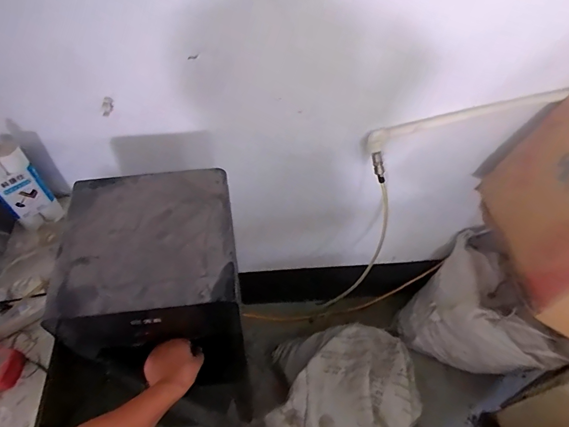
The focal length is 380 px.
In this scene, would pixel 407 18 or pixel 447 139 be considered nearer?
pixel 407 18

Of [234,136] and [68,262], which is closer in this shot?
[68,262]

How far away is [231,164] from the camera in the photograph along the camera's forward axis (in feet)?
3.455

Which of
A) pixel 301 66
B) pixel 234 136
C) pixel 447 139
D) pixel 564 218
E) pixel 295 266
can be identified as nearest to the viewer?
pixel 564 218

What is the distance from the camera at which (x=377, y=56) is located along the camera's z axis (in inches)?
34.81

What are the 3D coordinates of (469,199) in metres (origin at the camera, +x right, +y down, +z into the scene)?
(0.594, -0.046, 1.306)

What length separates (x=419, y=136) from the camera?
1165 mm

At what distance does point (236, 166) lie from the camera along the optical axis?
41.86 inches

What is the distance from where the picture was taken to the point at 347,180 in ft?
3.755

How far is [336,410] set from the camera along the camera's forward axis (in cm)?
126.0

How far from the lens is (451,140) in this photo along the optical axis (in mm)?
1189

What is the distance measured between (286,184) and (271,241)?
0.241m

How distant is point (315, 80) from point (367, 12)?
0.177m

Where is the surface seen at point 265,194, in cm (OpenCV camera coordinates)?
(-6.1, -6.0, 118.1)

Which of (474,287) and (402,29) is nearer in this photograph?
(402,29)

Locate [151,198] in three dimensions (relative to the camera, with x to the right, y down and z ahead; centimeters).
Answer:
(-25.1, -2.8, 70.4)

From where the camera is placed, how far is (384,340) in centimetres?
143.1

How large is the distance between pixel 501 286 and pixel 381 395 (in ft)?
1.667

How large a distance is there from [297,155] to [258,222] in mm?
284

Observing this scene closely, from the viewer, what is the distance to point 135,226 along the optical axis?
0.663 m

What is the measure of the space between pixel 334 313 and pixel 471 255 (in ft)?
1.870

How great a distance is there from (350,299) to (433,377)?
451 millimetres

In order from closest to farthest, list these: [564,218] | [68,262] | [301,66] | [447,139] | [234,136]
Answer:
[68,262]
[564,218]
[301,66]
[234,136]
[447,139]
